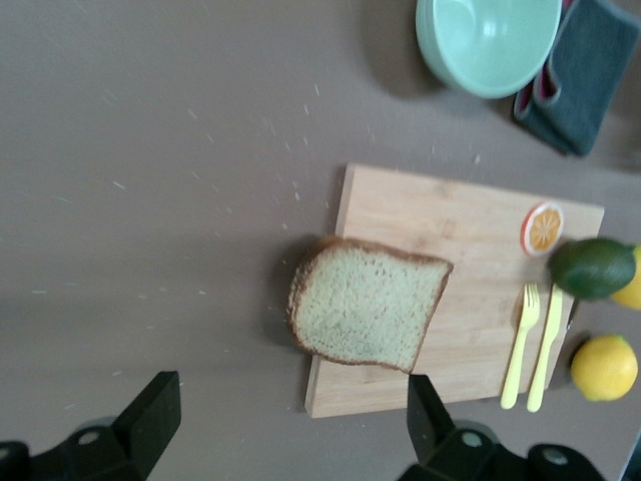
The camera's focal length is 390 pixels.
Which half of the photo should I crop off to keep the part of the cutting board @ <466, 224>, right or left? left
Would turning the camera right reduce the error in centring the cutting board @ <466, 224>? yes
